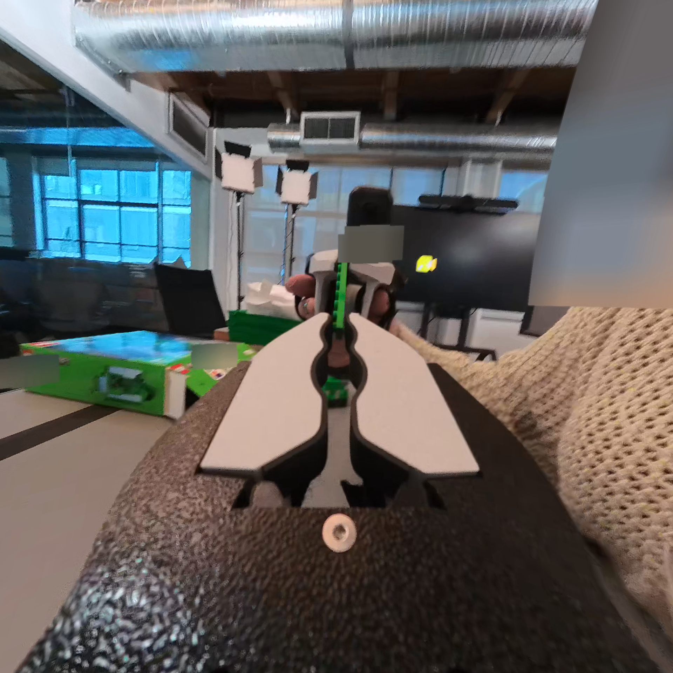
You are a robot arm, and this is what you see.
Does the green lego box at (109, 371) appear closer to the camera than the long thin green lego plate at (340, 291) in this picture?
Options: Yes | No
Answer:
No
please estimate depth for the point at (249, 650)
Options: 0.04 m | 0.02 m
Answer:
0.04 m
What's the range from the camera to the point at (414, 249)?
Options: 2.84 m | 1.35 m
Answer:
2.84 m
